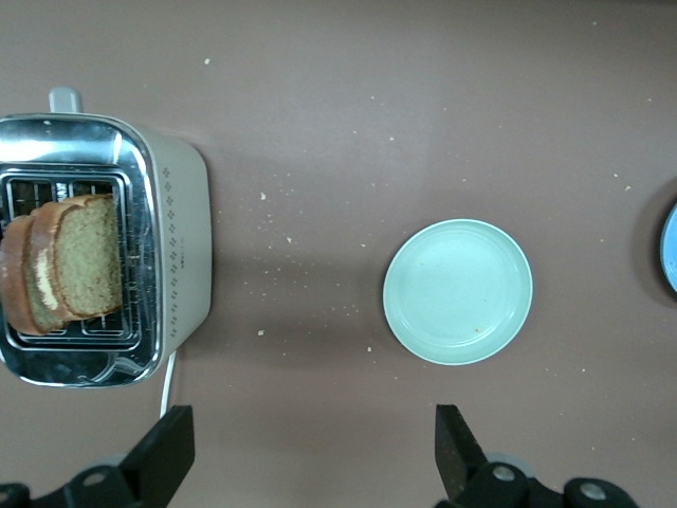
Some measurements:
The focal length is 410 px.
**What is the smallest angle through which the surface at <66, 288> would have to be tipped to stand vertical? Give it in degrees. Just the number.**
10

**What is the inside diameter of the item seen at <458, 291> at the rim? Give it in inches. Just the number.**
7.4

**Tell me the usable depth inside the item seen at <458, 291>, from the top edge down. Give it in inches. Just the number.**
0.4

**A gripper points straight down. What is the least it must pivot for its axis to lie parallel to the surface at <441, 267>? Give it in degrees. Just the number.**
89

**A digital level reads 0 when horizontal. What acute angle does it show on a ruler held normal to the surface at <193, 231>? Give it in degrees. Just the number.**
0

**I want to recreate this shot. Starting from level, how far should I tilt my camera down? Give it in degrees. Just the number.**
81

